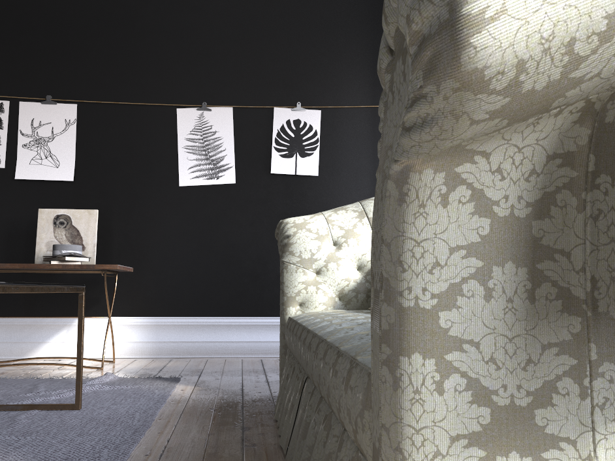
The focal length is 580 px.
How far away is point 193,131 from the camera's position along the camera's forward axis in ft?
15.9

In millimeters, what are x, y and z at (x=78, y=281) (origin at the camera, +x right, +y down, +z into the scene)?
(-1842, 410, 4617)

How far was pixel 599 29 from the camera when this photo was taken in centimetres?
58

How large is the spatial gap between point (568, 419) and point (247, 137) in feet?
14.3

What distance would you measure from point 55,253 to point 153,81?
67.6 inches

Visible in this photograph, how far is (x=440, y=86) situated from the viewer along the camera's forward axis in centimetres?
59

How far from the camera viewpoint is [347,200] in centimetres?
494

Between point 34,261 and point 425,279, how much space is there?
14.8 feet

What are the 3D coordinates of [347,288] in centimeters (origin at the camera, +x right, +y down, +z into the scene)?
(20, 30, 294)

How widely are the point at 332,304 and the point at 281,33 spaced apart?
2.97 meters

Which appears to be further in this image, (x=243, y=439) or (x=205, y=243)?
(x=205, y=243)

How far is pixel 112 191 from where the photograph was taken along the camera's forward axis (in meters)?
4.72

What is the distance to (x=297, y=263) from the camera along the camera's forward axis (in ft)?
9.68

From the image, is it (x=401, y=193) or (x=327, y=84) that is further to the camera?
(x=327, y=84)

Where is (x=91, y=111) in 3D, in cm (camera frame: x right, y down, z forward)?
(-178, -98, 477)

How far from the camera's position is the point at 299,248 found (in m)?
2.97

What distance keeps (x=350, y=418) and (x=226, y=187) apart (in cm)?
396

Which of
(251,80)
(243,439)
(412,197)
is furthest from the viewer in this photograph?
(251,80)

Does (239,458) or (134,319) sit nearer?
(239,458)

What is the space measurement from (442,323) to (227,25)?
471 cm

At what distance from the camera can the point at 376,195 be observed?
82 centimetres

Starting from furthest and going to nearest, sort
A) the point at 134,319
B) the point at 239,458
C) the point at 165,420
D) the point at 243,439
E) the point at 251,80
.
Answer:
the point at 251,80
the point at 134,319
the point at 165,420
the point at 243,439
the point at 239,458

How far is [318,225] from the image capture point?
304 cm
